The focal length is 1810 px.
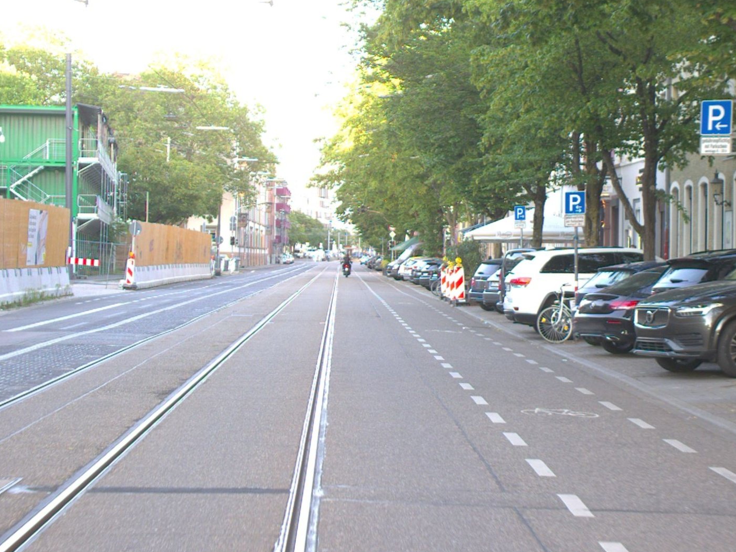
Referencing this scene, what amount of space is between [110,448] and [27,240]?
3924cm

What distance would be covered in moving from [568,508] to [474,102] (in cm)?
4215

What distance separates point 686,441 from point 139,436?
479 cm

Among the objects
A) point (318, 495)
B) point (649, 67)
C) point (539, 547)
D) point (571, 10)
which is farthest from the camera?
point (649, 67)

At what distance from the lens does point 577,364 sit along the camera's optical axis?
2700cm

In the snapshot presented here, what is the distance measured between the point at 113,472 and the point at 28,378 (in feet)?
29.1

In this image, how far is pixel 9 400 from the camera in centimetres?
1818

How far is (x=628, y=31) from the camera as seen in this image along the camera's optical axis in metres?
30.1

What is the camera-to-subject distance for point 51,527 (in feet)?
32.8

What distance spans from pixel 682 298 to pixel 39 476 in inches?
490

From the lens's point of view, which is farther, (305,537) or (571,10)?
(571,10)

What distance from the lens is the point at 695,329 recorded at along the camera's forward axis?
22.4 m

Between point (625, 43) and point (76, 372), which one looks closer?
point (76, 372)

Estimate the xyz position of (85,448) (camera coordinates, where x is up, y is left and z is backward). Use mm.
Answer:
(-1321, 2181, -13932)

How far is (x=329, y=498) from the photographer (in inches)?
453

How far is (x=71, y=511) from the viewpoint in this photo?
1073 cm

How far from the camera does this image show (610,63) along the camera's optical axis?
35.6m

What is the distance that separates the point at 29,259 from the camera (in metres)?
52.8

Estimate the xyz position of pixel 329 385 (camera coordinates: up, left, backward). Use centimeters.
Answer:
(-124, 44, -2049)

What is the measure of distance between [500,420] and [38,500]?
274 inches

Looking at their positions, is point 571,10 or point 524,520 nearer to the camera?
point 524,520

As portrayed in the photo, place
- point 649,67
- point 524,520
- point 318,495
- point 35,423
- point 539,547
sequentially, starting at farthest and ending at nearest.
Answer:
point 649,67 > point 35,423 > point 318,495 > point 524,520 > point 539,547

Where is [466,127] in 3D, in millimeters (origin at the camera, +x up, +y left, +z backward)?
(4519, -3020, -55283)
